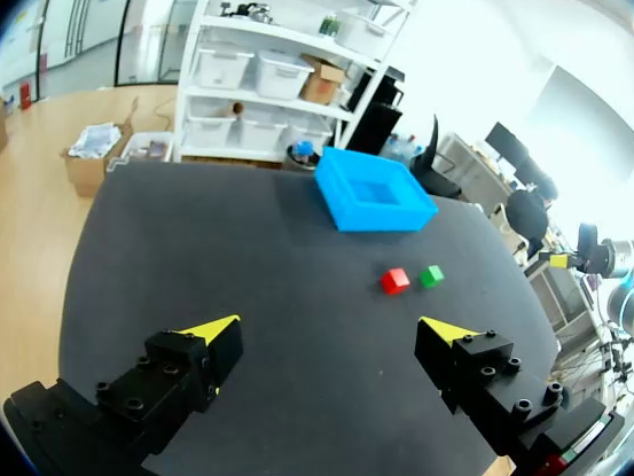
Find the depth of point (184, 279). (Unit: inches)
around 10 in

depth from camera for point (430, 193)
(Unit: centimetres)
around 153 cm

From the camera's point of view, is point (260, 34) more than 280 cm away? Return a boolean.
false

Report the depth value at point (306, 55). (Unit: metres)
around 1.26 m

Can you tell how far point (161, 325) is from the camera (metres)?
around 0.21 m

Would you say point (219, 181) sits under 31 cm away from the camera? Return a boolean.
false

